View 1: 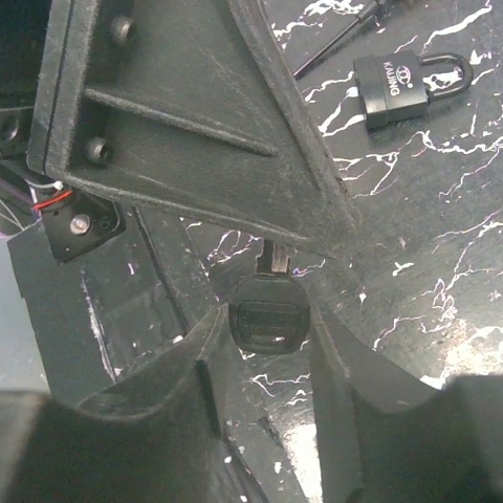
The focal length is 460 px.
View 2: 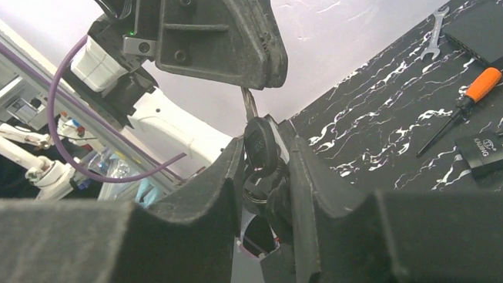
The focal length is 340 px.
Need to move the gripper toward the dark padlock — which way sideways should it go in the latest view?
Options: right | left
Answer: right
